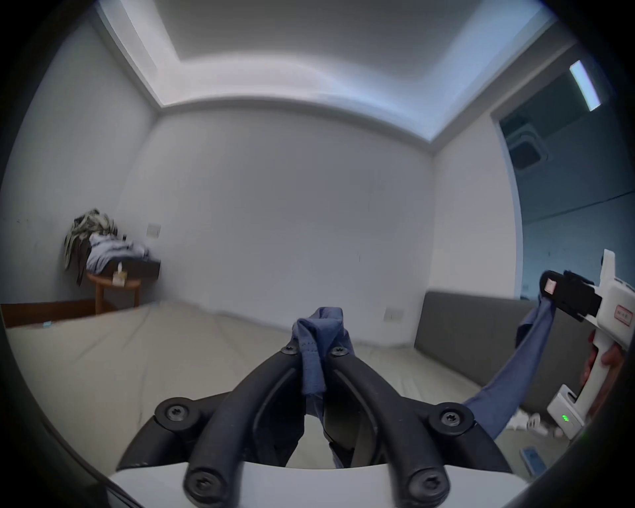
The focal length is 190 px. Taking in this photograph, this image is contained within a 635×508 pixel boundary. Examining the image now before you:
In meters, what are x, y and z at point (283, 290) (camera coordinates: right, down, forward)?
(-0.249, 0.262, 1.354)

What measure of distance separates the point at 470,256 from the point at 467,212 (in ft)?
1.122

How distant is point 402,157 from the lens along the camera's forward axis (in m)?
1.532

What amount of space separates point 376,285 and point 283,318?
2.475 ft

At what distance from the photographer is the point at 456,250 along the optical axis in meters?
1.180

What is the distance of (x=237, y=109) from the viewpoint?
4.692 feet

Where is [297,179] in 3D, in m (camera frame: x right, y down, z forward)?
(-0.160, -0.611, 1.427)

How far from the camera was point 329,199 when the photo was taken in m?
1.437

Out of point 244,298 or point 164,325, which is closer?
point 164,325

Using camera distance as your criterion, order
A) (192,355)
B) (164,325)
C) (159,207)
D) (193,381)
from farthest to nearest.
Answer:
(159,207), (164,325), (192,355), (193,381)

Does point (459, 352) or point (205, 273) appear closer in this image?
point (459, 352)

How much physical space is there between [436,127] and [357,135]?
0.831m

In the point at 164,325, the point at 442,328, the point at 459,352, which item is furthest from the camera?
the point at 442,328

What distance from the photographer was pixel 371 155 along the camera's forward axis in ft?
4.933

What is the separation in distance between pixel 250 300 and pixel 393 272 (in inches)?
44.72

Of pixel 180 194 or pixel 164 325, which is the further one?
pixel 180 194

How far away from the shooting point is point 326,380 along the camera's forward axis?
8.1 cm

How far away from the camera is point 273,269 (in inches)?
53.56

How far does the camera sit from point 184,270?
1289 mm

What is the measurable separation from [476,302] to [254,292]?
1.492 meters

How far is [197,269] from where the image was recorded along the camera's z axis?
4.276 ft

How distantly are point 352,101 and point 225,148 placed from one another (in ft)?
4.238

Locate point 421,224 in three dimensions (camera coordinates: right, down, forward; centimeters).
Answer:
(91.5, -27.0, 148.9)
